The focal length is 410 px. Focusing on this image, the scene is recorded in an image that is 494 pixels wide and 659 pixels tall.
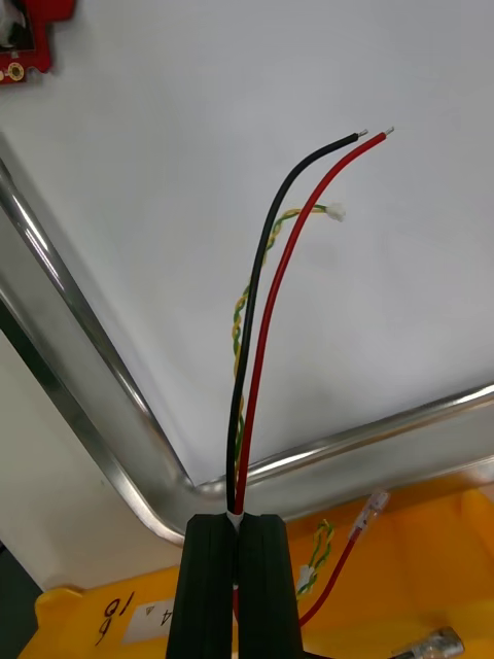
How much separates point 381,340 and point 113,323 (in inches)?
4.74

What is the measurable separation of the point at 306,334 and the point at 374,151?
0.248ft

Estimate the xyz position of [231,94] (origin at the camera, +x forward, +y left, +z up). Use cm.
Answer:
(15.0, 0.3, 8.7)

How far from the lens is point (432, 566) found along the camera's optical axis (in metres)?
0.156

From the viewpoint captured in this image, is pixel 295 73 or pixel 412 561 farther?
pixel 412 561

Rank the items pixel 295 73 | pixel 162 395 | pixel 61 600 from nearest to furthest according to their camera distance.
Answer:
pixel 295 73
pixel 162 395
pixel 61 600

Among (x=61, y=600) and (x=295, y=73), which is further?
(x=61, y=600)

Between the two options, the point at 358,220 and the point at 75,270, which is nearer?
the point at 358,220

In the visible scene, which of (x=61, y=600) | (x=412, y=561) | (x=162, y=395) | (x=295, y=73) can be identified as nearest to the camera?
(x=295, y=73)

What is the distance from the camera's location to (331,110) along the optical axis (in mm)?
146

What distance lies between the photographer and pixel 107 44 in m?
0.152

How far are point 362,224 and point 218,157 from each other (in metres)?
0.062

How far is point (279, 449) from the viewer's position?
0.198 m

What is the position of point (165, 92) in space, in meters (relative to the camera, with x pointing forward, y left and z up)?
(0.154, 0.028, 0.090)

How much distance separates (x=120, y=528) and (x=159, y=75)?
238 mm

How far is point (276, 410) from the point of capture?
0.627 feet

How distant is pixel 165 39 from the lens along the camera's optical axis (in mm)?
148

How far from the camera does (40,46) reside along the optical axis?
152mm

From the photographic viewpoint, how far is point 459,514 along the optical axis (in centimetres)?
17.8

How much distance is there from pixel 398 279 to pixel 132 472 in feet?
0.469

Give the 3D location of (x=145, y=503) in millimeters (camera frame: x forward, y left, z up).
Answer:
(186, 43, -80)

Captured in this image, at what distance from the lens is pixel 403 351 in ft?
0.561

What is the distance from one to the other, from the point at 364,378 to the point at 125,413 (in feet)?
0.364
